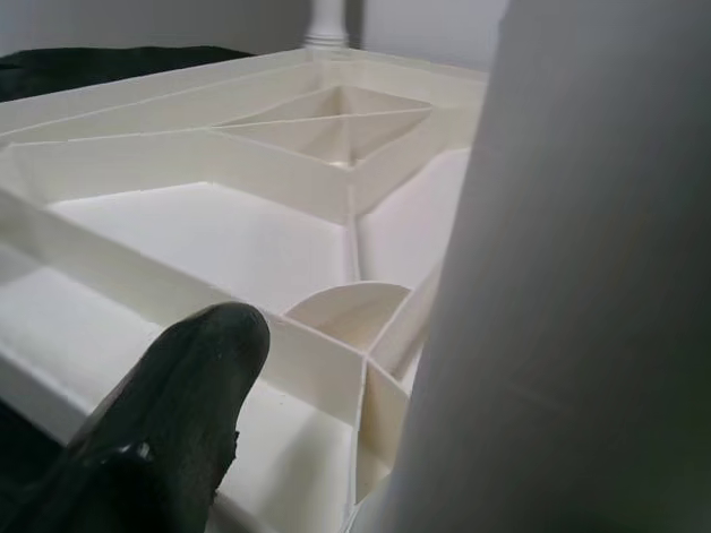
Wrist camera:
**Question:** Taking pixel (528, 362) as the closer one, how much farther is pixel (32, 276)? A rough figure will do.
**Answer:** 95 mm

**Question:** Is it more than 300 mm from the camera to pixel (63, 398)? Write 1 for yes and 0 for no.
**Answer:** 0

**Question:** what depth is pixel (587, 432) at
A rough figure will do.
**Answer:** 83 mm

